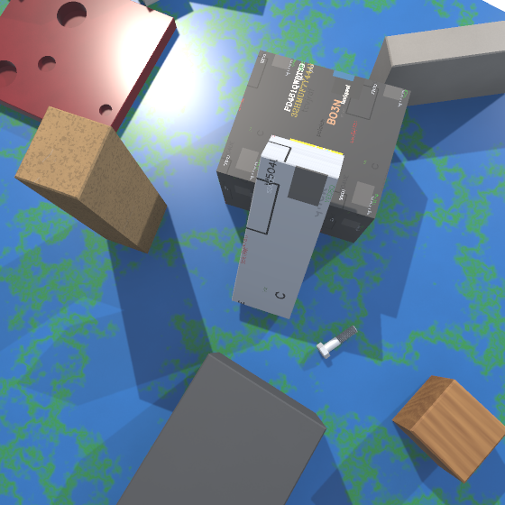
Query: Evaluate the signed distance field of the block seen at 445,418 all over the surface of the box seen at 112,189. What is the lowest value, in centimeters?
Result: Roughly 19.9 centimeters
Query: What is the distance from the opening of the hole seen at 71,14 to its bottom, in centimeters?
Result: Roughly 1.0 centimeters
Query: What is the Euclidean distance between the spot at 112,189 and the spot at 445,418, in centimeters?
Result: Roughly 22.3 centimeters
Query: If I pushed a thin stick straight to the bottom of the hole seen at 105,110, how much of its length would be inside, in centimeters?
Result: Roughly 0.4 centimeters
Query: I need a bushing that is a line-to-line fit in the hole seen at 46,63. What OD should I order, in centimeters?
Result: Roughly 1.4 centimeters
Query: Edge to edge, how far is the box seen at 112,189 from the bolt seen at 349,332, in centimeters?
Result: Roughly 13.4 centimeters
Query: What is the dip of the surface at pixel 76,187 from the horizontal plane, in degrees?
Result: Roughly 1 degree
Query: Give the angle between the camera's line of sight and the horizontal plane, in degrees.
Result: Roughly 78 degrees
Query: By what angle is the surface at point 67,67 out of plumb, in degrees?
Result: Roughly 90 degrees
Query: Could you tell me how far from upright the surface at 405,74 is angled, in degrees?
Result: Roughly 0 degrees
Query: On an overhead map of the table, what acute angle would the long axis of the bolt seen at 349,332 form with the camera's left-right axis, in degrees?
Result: Roughly 34 degrees
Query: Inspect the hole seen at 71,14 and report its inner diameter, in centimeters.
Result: Roughly 2.4 centimeters
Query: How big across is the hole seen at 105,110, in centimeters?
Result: Roughly 1.0 centimeters
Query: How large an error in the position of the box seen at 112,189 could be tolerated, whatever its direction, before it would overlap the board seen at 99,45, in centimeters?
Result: Roughly 3.7 centimeters
